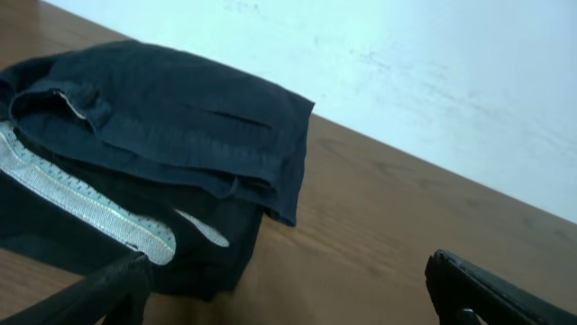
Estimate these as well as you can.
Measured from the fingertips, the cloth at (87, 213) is 21.2 cm away.
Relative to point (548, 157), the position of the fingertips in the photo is lower.
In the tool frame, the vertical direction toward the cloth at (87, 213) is down.
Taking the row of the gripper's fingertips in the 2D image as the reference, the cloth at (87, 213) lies above it.
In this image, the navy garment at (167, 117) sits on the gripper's left.
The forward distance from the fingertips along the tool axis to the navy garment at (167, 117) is 20.5 cm.
